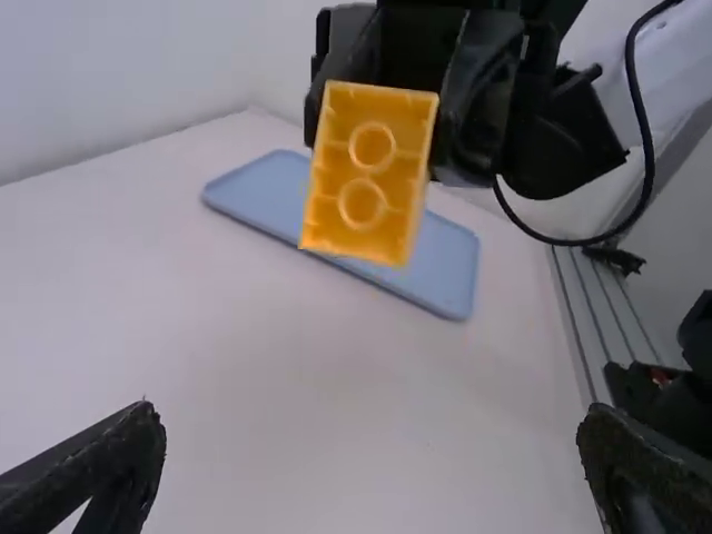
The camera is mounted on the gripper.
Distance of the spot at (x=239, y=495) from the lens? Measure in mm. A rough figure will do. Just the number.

282

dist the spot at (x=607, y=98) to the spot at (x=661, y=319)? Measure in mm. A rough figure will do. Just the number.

597

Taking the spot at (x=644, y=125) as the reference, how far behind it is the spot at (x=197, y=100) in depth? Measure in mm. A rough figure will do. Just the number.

508

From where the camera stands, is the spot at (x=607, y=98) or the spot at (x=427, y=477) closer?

spot at (x=607, y=98)

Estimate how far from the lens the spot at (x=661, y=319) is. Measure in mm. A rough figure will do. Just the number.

698

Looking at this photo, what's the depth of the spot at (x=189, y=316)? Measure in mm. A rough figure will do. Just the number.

390

